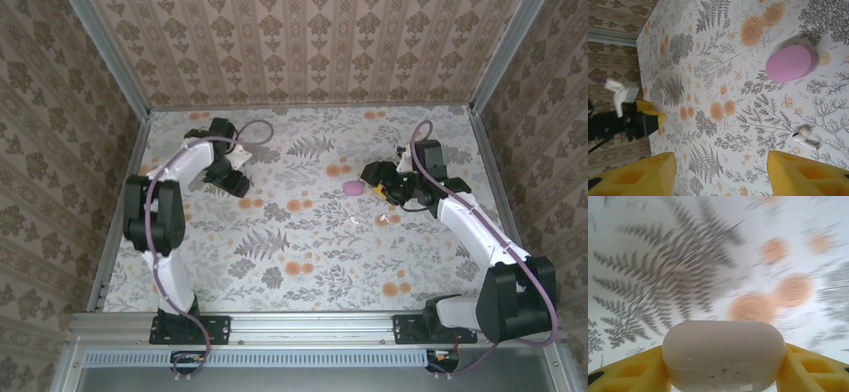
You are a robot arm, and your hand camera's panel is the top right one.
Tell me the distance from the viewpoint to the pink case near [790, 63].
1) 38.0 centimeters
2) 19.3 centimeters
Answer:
2)
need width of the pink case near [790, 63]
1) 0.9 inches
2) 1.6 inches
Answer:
2)
